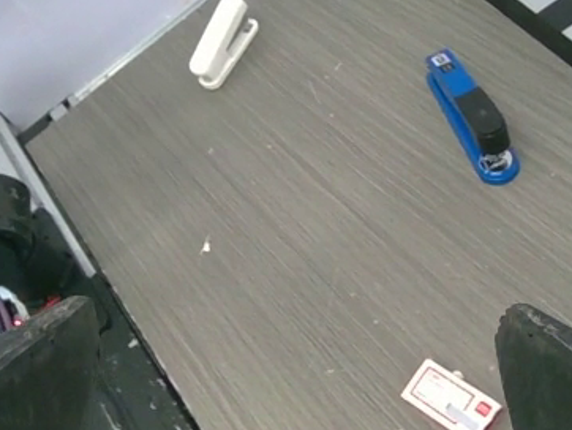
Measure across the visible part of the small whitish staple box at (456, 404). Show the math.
Physical size ~ 6.6 cm
Opposite edges: (414, 376), (489, 427)
Apparent size = sqrt((489 - 414)**2 + (427 - 376)**2) = 91 px
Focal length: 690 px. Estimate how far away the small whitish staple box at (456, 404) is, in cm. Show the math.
Depth = focal length * physical size / apparent size = 690 * 6.6 / 91 = 50.0 cm
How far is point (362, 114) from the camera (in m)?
0.699
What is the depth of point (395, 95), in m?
0.698
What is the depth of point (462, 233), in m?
0.595
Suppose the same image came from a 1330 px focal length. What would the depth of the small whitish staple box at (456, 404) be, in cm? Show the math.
Depth = focal length * physical size / apparent size = 1330 * 6.6 / 91 = 96.5 cm
